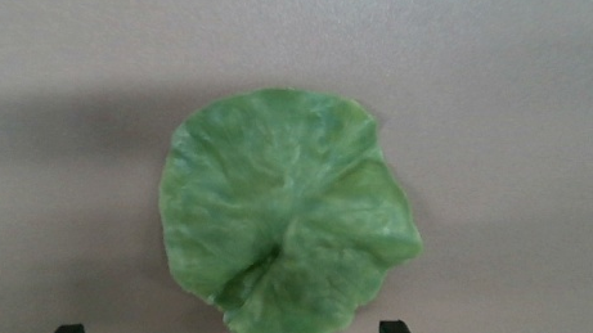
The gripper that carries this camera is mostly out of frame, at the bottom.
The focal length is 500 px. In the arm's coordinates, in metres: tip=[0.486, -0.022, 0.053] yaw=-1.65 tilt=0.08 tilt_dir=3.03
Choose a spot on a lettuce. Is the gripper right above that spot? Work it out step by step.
Lettuce: pixel (282, 224)
Spot straight below the gripper: (240, 261)
Offset right in the image: about 0.018 m
Offset up in the image: about 0.016 m
Image right, in the arm's axes = (cos(yaw), sin(yaw)) = (cos(-1.65), sin(-1.65)) = (-0.079, -0.997)
Image up, in the arm's axes = (-sin(yaw), cos(yaw)) = (0.997, -0.079)
Move = offset right * image right + offset up * image up = 0.018 * (-0.079, -0.997) + 0.016 * (0.997, -0.079) = (0.015, -0.019) m
Goal = tip + move = (0.486, -0.022) + (0.015, -0.019) = (0.501, -0.041) m
Distance to move = sqrt(0.015^2 + (-0.019)^2) = 0.024 m
Lined up (within 0.02 m)? 0.024 >= 0.02, so no
